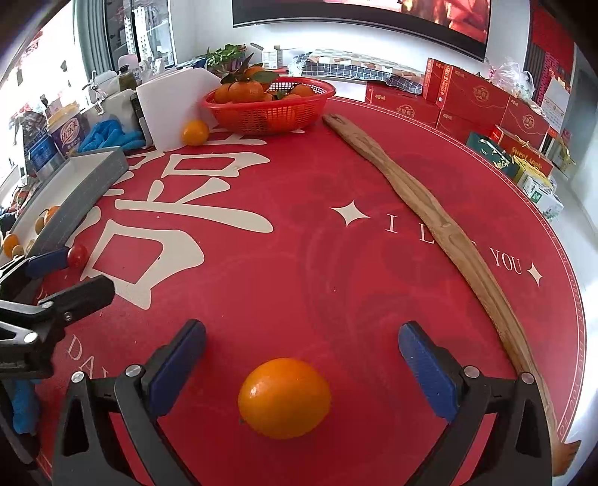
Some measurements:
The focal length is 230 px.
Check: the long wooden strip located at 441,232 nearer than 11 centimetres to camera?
No
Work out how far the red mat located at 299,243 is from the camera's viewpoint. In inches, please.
Around 6 inches.
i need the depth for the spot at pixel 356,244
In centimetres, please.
15 centimetres from the camera.
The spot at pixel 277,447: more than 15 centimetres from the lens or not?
No
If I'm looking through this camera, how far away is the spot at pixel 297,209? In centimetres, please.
Looks like 17 centimetres.
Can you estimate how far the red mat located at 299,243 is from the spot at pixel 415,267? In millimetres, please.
~79 millimetres
